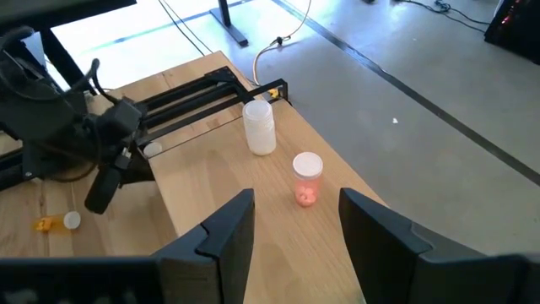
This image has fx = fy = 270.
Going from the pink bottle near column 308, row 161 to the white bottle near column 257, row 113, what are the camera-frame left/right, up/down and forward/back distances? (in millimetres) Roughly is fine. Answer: left by 48, up by 49, forward by 46
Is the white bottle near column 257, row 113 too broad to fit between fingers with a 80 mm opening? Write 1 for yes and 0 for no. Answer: 0
